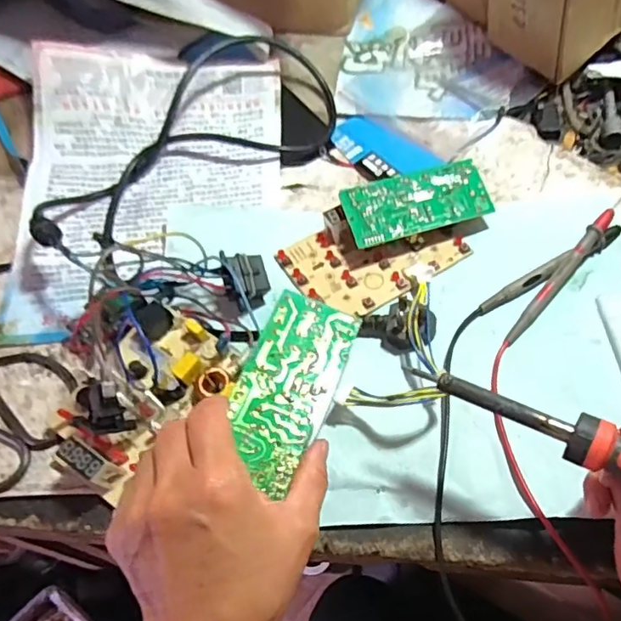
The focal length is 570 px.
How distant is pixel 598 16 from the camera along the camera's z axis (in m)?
0.472

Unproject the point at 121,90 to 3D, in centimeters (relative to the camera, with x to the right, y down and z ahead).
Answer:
(-15.6, -18.4, 56.4)

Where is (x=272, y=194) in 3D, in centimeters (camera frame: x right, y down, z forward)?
(-2.6, -9.0, 49.6)

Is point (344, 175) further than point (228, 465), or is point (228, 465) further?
point (344, 175)

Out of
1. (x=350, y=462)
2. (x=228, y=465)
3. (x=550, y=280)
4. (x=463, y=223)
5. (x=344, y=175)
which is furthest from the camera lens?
(x=344, y=175)

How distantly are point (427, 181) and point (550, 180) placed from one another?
0.334 feet

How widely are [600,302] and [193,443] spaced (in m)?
0.290

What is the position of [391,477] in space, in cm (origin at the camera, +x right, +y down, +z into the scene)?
(5.1, 10.5, 34.0)

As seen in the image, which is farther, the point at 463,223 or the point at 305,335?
the point at 463,223

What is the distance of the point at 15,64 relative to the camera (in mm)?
618

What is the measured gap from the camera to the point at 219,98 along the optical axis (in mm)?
560

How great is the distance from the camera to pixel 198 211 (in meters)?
0.490

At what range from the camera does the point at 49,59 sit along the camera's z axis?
22.19 inches

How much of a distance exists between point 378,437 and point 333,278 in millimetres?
135

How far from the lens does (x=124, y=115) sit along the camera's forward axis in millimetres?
559

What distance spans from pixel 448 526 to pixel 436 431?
0.203 ft

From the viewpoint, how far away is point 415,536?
320 mm

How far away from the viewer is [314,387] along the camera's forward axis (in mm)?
351

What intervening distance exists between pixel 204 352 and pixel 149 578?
0.560 ft

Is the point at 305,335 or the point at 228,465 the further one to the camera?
the point at 305,335

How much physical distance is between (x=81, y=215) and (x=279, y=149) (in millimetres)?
170

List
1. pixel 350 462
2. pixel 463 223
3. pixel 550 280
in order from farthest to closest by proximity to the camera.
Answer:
pixel 463 223
pixel 550 280
pixel 350 462

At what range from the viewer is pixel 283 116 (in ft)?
1.773
